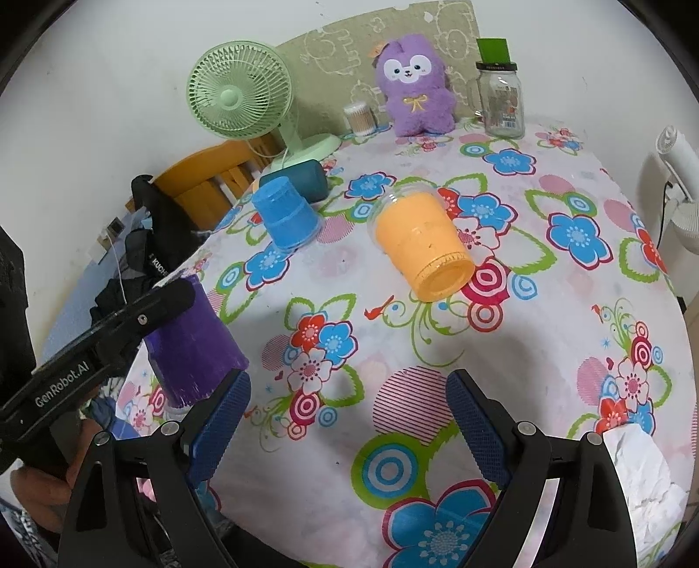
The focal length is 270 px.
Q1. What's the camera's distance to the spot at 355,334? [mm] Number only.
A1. 229

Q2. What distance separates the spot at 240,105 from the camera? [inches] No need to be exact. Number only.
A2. 14

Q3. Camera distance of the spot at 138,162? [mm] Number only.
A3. 765

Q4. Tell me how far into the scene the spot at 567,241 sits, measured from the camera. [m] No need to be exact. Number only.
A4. 0.20

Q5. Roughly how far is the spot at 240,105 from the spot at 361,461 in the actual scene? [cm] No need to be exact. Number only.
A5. 54

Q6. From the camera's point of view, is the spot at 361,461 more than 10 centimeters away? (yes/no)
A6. Yes

